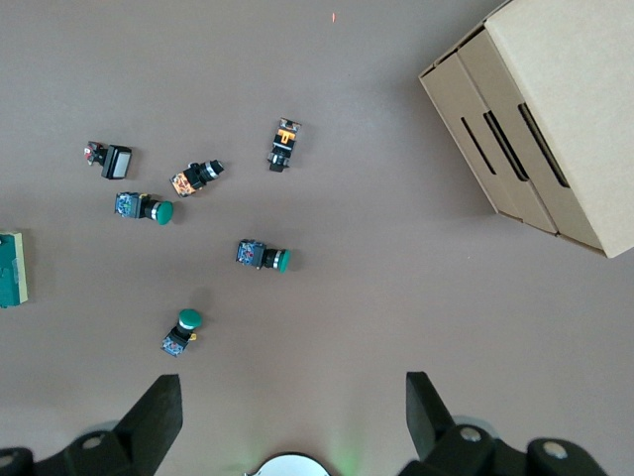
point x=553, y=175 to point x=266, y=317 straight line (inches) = 18.3
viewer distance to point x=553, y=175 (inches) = 14.1
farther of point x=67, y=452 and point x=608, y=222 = point x=608, y=222
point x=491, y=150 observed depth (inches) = 18.2
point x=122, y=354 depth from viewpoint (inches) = 26.5
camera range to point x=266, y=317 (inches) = 25.5
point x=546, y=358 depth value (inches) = 25.6
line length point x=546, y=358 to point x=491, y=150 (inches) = 16.0
